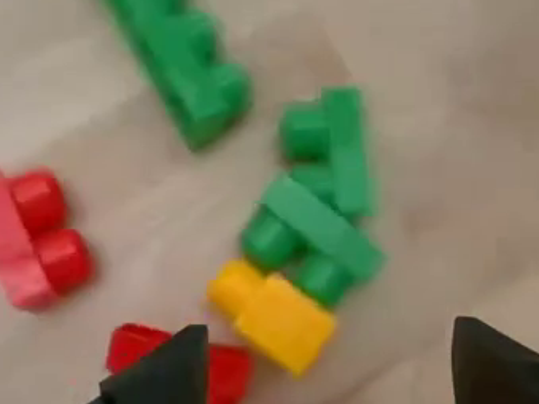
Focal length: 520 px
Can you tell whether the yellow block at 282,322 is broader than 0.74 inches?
yes
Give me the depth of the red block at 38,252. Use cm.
24.3 centimeters, roughly.
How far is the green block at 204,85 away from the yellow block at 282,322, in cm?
12.3 centimeters
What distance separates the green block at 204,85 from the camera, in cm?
Looks like 25.6 centimeters.
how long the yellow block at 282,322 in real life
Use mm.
I'd guess 61 millimeters.
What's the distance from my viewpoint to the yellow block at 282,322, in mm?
Its depth is about 246 millimeters.
